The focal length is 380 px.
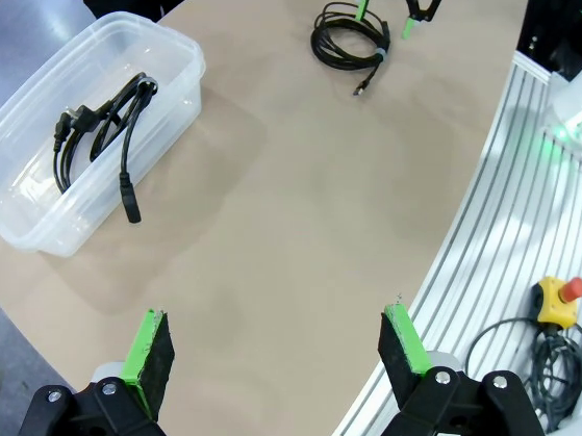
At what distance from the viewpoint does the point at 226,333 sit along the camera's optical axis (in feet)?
1.38

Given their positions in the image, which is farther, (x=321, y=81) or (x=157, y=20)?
(x=157, y=20)

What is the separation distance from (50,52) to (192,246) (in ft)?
7.06

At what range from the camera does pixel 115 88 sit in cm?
52.4

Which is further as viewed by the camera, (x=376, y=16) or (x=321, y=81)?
(x=376, y=16)

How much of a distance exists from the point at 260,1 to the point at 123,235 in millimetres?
489

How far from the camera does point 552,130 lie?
2.359 ft

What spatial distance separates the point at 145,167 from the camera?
0.46 meters

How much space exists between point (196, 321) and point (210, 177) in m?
0.19

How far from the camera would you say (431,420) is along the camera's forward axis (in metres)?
0.08

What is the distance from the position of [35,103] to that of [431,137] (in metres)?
0.58

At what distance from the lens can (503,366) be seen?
0.55 m

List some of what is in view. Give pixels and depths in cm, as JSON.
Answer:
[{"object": "bin", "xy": [178, 47], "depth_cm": 43.8}, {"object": "ribbed white rail", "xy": [485, 233], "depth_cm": 63.4}, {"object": "yellow stop button", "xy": [558, 296], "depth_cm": 53.0}]

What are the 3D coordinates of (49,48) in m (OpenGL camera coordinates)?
(-1.470, 1.049, -1.812)

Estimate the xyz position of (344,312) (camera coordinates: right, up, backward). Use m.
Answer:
(0.063, -0.112, -0.434)

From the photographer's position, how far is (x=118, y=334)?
0.41 m

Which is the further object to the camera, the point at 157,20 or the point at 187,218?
the point at 157,20

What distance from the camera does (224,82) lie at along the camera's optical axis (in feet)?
1.80
